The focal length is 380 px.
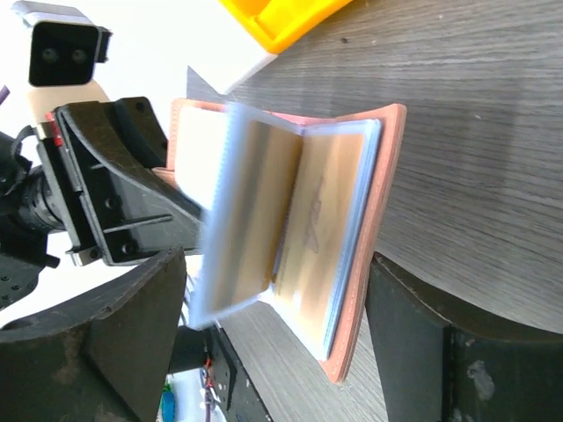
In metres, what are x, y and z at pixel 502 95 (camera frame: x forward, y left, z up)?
(0.155, -0.091, 0.048)

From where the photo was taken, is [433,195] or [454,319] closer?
[454,319]

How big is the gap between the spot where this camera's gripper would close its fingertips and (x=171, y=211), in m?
0.086

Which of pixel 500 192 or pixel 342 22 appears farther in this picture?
pixel 342 22

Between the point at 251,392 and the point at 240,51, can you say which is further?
the point at 251,392

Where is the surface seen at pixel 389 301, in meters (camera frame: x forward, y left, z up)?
(0.110, -0.031, -0.026)

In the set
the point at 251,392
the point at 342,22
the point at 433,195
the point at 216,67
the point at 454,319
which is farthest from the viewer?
the point at 251,392

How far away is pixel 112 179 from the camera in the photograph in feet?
0.740

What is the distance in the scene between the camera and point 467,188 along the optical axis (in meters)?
0.172

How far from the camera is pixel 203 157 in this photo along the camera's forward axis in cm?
19.3

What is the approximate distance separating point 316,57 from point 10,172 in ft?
0.761

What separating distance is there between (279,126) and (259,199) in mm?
26

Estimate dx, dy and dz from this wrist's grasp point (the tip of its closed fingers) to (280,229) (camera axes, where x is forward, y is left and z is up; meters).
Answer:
(0.002, -0.003, 0.010)

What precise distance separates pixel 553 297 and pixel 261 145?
122 mm

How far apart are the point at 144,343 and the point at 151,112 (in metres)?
0.192

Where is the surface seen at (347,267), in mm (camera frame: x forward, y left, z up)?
(127, -22, -19)

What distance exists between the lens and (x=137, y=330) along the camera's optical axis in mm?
98

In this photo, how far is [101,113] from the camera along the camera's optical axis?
8.98 inches

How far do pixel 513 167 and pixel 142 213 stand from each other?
0.620 feet

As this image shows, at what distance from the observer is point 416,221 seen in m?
0.199

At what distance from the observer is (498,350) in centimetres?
5.6

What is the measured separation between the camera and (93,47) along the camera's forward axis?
0.240 m

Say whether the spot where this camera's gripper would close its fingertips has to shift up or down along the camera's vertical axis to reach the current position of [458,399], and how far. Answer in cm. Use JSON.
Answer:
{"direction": "down", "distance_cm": 1.7}

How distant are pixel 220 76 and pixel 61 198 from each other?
0.190 metres

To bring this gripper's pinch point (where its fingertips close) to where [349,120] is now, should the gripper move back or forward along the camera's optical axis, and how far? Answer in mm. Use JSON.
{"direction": "back", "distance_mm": 22}

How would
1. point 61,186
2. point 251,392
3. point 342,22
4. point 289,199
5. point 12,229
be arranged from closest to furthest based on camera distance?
point 289,199 → point 61,186 → point 342,22 → point 12,229 → point 251,392

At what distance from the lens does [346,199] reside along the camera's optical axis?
0.126m
